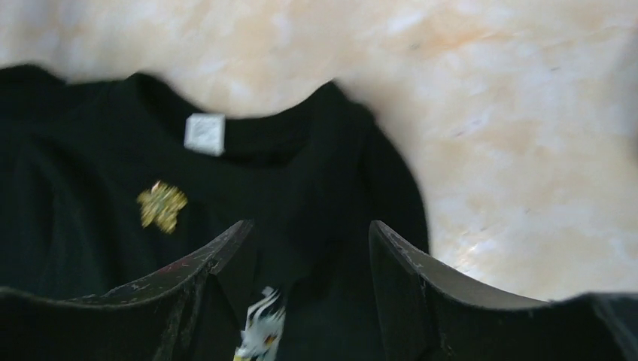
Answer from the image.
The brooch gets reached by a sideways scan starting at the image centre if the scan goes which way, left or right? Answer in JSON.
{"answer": "left"}

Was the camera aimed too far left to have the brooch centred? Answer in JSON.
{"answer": "no"}

